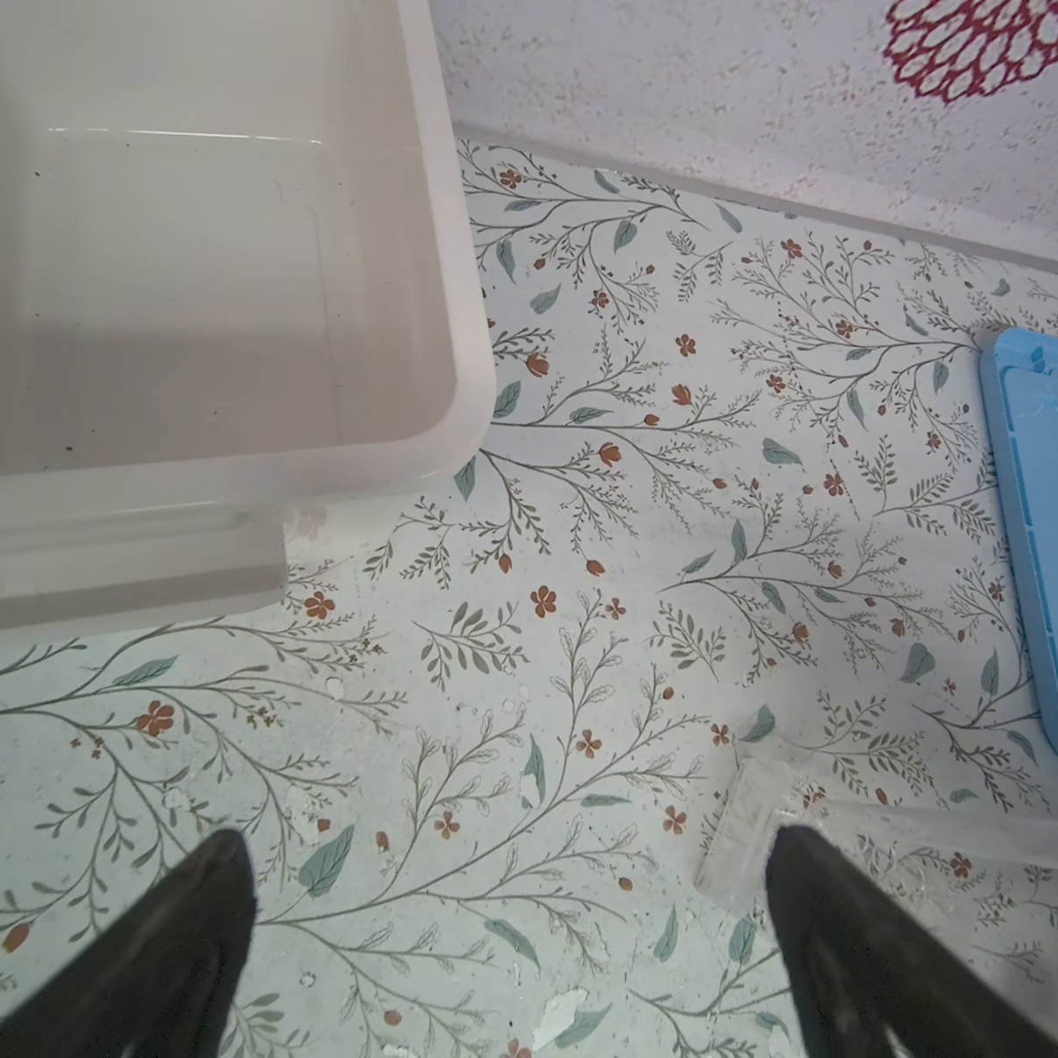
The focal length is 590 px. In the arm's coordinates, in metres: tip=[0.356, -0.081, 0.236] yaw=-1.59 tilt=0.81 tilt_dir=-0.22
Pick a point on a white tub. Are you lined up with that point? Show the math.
White tub: at (102, 295)
Going straight down, the gripper lands at: (420, 778)
Gap right in the image ~ -0.195 m
Gap up in the image ~ 0.249 m
Image right, in the arm's axes = (cos(yaw), sin(yaw)) = (cos(-1.59), sin(-1.59)) = (-0.019, -1.000)
Image up, in the arm's axes = (-sin(yaw), cos(yaw)) = (1.000, -0.019)
Move = gap right * image right + gap up * image up = -0.195 * (-0.019, -1.000) + 0.249 * (1.000, -0.019) = (0.253, 0.190) m
Goal = tip + move = (0.356, -0.081) + (0.253, 0.190) = (0.609, 0.109) m
Distance to move = sqrt(0.253**2 + 0.190**2) = 0.316 m
Lined up (within 0.02 m)? 0.316 >= 0.02, so no
